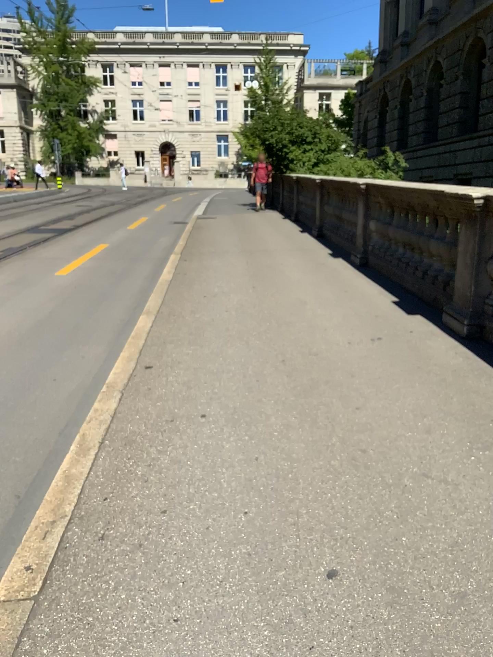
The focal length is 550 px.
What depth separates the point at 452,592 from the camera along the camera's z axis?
1767 millimetres

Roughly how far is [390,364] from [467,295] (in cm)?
108

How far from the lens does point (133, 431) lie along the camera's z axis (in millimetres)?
2912

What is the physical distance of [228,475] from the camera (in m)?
2.49

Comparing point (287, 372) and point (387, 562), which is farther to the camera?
point (287, 372)

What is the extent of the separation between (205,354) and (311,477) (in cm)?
174

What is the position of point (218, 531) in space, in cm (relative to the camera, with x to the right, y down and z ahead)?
(-11, 78, 211)

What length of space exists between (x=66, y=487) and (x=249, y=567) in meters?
0.96

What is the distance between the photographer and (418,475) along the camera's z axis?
2.42 metres

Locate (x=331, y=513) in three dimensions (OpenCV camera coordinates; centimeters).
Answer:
(33, 74, 219)

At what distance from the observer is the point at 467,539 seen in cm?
201

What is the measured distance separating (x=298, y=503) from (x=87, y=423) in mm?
1308

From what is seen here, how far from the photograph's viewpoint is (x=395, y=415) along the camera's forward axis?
2994 millimetres

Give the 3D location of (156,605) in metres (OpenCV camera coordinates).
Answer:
(-0.29, 0.89, 1.75)

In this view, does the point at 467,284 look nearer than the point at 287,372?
No

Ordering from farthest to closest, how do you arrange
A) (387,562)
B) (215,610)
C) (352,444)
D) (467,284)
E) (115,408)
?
(467,284)
(115,408)
(352,444)
(387,562)
(215,610)

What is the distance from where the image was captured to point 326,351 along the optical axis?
4039 mm

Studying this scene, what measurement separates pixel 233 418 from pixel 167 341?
4.77 ft

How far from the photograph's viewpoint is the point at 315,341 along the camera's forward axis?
425cm

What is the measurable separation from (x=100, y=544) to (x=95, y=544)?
20mm

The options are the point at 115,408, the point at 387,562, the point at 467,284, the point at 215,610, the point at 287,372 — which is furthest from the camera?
the point at 467,284

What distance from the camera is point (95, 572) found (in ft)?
6.26
